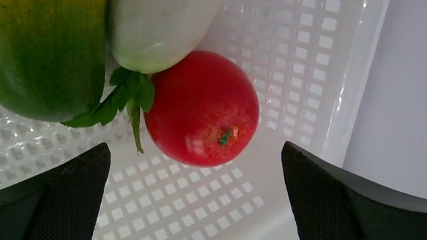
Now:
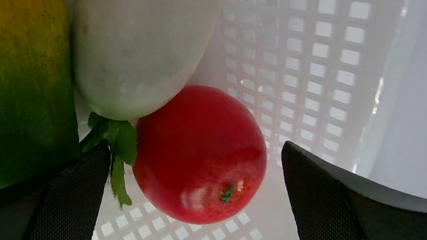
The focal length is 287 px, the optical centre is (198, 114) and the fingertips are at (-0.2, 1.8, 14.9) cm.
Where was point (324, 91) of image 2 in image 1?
[305, 71]
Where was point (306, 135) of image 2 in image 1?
[291, 108]
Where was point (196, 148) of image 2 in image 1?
[200, 94]
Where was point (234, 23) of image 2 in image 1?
[236, 14]
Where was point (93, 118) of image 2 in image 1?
[117, 75]
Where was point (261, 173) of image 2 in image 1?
[253, 123]
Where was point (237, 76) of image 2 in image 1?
[237, 59]
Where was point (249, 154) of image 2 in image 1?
[244, 103]
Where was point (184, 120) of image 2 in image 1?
[192, 74]
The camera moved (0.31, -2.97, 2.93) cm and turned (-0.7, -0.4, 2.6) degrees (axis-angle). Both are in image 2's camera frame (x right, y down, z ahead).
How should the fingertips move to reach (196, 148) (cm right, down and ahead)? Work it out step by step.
Same point in image 1: (200, 94)
Lens distortion: small
With the camera's turn undone = (200, 94) rotated by (0.7, 0.4, -2.6) degrees = (201, 90)
Shift in y = 90 - 148 = -58 px
Pixels from centre = 90 - 114 = -24 px
Depth = (focal length * move down - pixels from centre * move ahead) / shift = (287 * (-2.97) - (-24) * 2.93) / (-58) = (-852.39 - (-70.32)) / (-58) = -782.07 / (-58) = 13.5 cm
Right of the camera = (x - centre x) * depth / focal length = (196 - 198) * 13.5 / 287 = -0.1 cm
Down from the camera = (y - centre y) * depth / focal length = (148 - 114) * 13.5 / 287 = 1.6 cm
From the fingertips = (right, down, depth) - fingertips = (-0.1, 1.6, 13.5) - (-0.2, 1.8, 14.9) = (0.1, -0.2, -1.4) cm
Is that point where the fingertips would close? maybe
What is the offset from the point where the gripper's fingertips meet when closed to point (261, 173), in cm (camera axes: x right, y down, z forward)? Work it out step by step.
Same point in image 1: (253, 123)
Lens distortion: small
With the camera's turn undone = (253, 123) rotated by (0.7, 0.4, -2.6) degrees = (255, 117)
Shift in y = 117 - 173 = -56 px
Pixels from centre = 117 - 114 = 3 px
Depth = (focal length * move down - pixels from centre * move ahead) / shift = (287 * (-2.97) - 3 * 2.93) / (-56) = (-852.39 - 8.79) / (-56) = -861.18 / (-56) = 15.4 cm
Right of the camera = (x - centre x) * depth / focal length = (261 - 198) * 15.4 / 287 = 3.4 cm
Down from the camera = (y - centre y) * depth / focal length = (173 - 114) * 15.4 / 287 = 3.2 cm
From the fingertips = (right, down, depth) - fingertips = (3.4, 3.2, 15.4) - (-0.2, 1.8, 14.9) = (3.6, 1.4, 0.5) cm
Is that point where the fingertips would close? maybe
